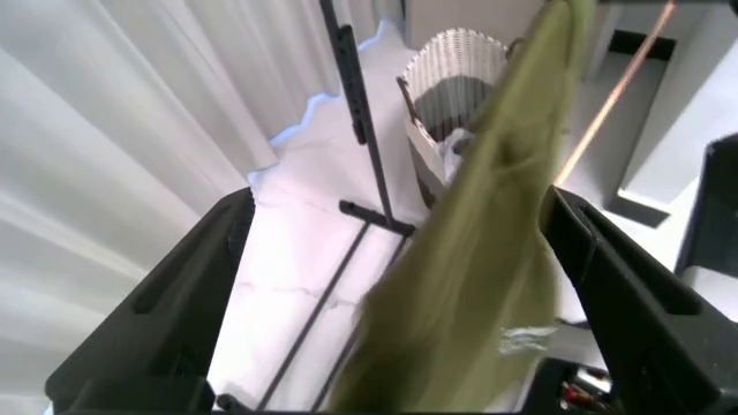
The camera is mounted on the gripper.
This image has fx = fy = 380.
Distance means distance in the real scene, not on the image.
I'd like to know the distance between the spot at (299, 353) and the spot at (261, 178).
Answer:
0.72 m.
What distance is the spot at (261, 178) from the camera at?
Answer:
1.52 m.
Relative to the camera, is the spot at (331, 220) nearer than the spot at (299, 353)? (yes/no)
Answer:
No.
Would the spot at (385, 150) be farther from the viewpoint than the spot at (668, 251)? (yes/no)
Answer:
Yes.
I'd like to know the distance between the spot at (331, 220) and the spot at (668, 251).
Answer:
1.05 m.
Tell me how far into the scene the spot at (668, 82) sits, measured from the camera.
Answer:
1.22 m.
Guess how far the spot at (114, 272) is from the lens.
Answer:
1.19 m.
